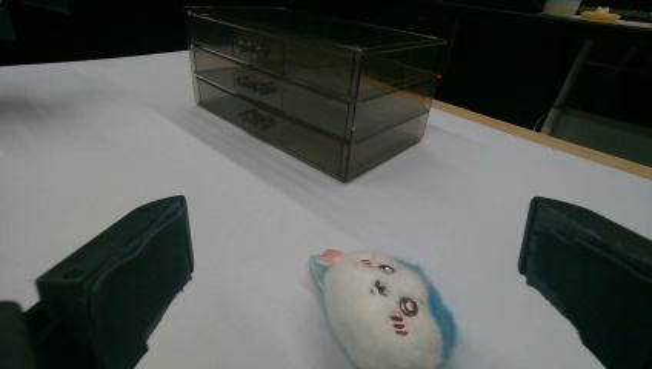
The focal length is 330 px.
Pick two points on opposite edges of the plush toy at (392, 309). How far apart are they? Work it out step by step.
Actual size ~ 5.4 cm
Opposite edges: (325, 309), (446, 309)
Size in pixels = 446 - 325 = 121 px
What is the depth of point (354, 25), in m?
0.361
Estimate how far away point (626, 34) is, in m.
0.870
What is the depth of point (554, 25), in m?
0.985
